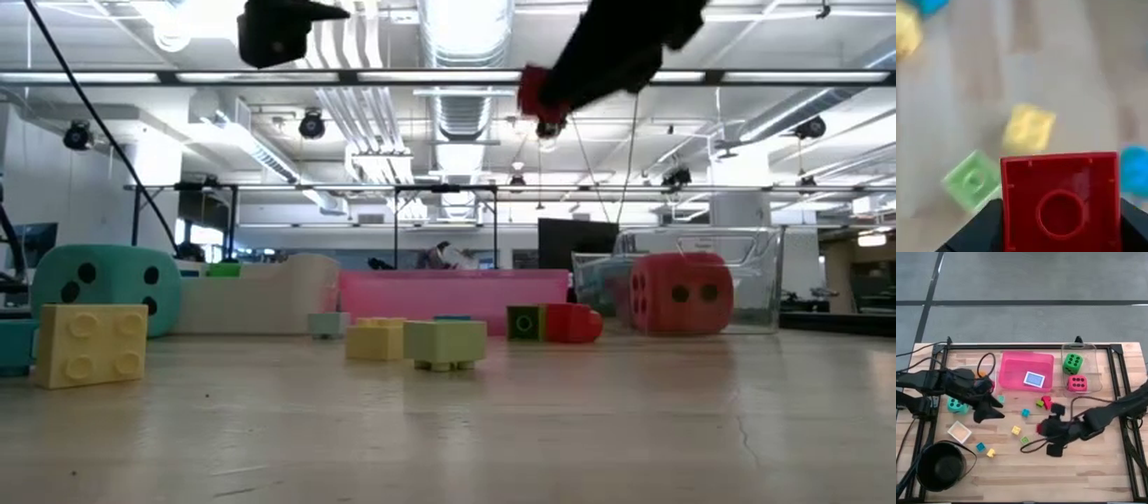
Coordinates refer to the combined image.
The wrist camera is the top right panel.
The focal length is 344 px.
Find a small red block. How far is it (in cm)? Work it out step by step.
Position in the image: (1060, 215)
Edge pixels: (1004, 218), (1120, 214)
Apparent size = sqrt((1120 - 1004)**2 + (218 - 214)**2) = 116 px
Physical size ~ 3.0 cm
Depth = focal length * physical size / apparent size = 344 * 3.0 / 116 = 8.9 cm
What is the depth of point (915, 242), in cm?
23.6
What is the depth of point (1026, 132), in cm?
25.8
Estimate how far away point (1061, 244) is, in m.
0.089
